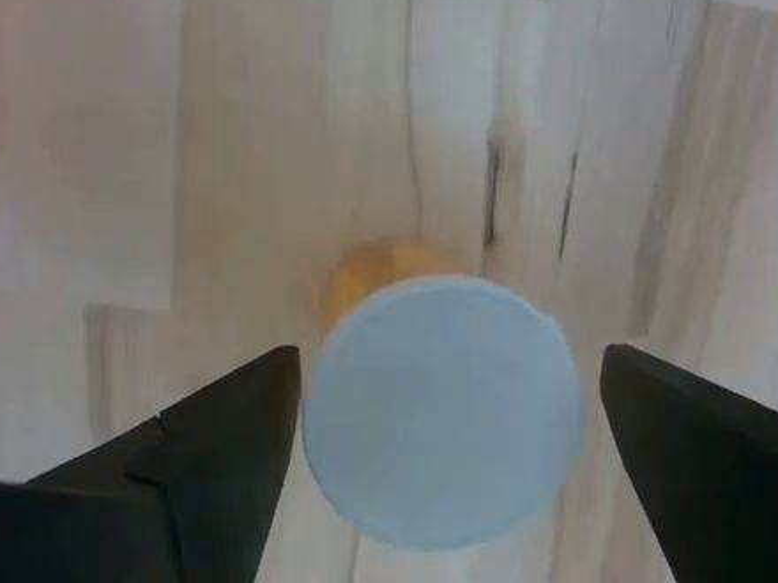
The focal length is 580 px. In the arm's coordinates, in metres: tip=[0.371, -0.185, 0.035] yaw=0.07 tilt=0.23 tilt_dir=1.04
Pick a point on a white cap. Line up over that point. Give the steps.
White cap: pixel (444, 412)
Where the gripper would land: (452, 366)
Error right in the image ≈ -0.005 m
Error up in the image ≈ 0.000 m
Image right, in the arm's axes = (cos(yaw), sin(yaw)) = (cos(0.07), sin(0.07)) = (0.998, 0.070)
Image up, in the arm's axes = (-sin(yaw), cos(yaw)) = (-0.070, 0.998)
Move = error right × image right + error up × image up = -0.005 × (0.998, 0.070) + 0.000 × (-0.070, 0.998) = (-0.005, 0.000) m
Goal = tip + move = (0.371, -0.185) + (-0.005, 0.000) = (0.366, -0.185) m
Distance to move = √((-0.005)² + 0.000²) = 0.005 m
Lined up to begin with (within 0.02 m)? 0.005 < 0.02, so yes
